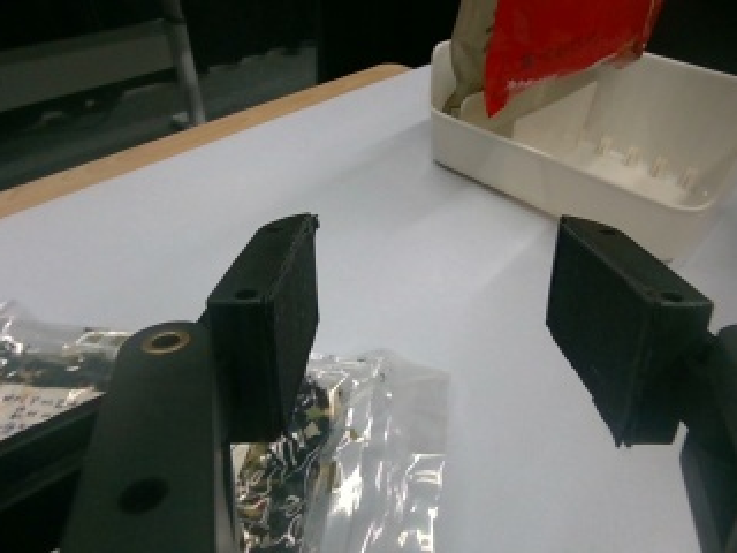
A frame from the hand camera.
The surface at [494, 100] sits 13in from the camera.
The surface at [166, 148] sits 18in from the camera.
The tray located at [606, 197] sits 13in from the camera.
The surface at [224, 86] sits 88in from the camera.
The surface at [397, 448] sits 9in from the camera.
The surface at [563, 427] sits 9in from the camera.
